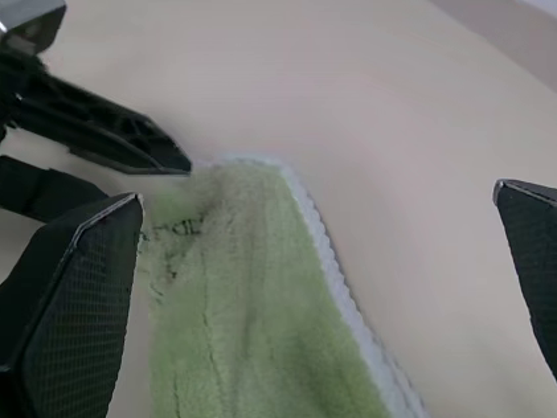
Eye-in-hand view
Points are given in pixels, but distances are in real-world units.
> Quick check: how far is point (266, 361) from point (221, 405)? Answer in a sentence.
In the real scene, point (266, 361) and point (221, 405) are separated by 2.5 cm, point to point.
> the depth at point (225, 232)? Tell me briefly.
Point (225, 232) has a depth from the camera of 25.4 cm.
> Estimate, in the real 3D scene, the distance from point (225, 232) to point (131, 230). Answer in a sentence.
Measured point to point, point (225, 232) and point (131, 230) are 15.5 cm apart.
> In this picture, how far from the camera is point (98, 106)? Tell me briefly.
Along the camera's viewing axis, point (98, 106) is 20.5 cm out.
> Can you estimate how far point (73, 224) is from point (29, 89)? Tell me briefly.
The Euclidean distance from point (29, 89) to point (73, 224) measures 13.8 cm.
